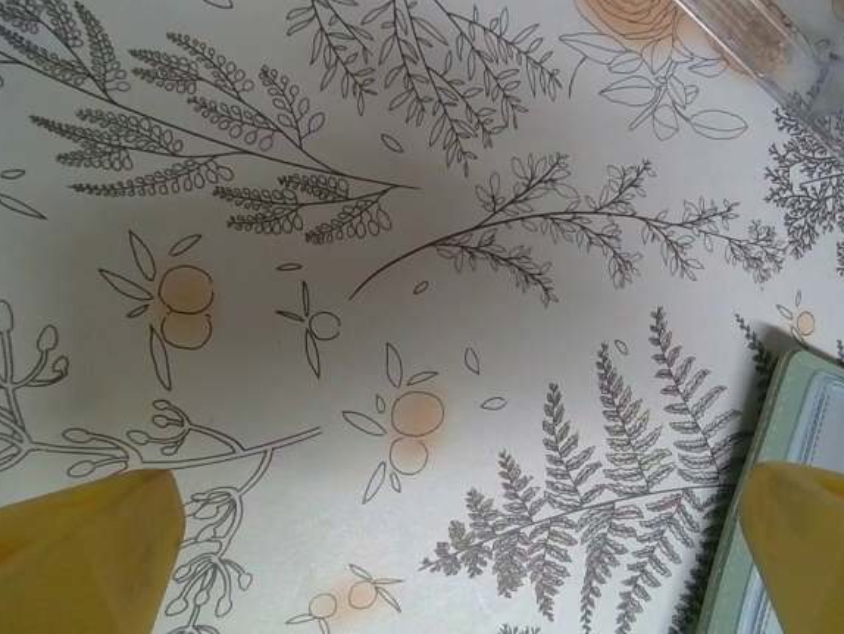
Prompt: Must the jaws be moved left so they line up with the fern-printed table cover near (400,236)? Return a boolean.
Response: True

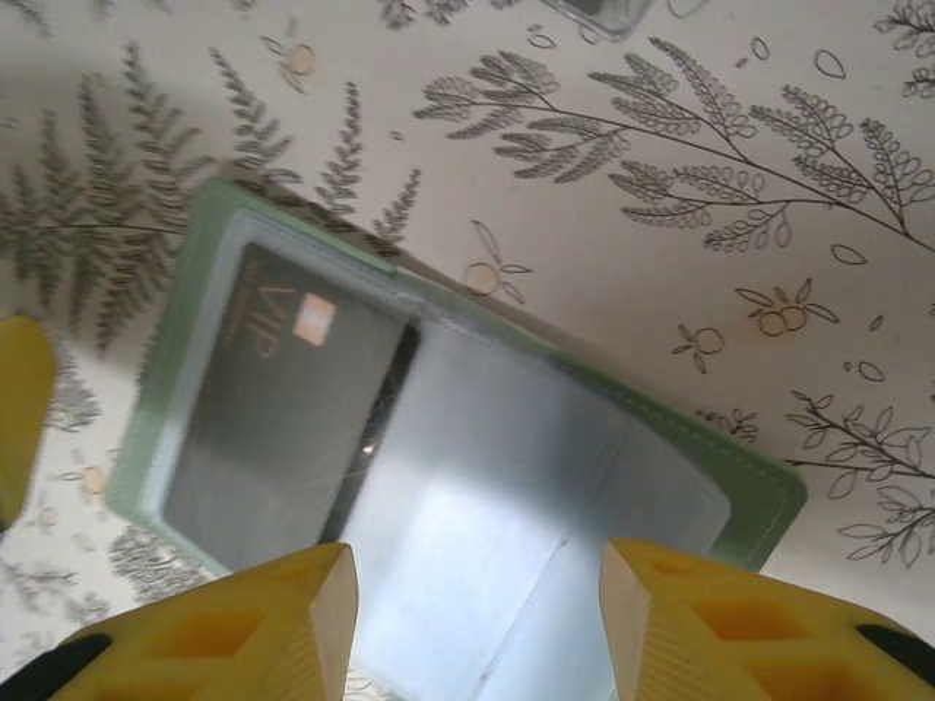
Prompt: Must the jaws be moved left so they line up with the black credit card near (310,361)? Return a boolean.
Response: True

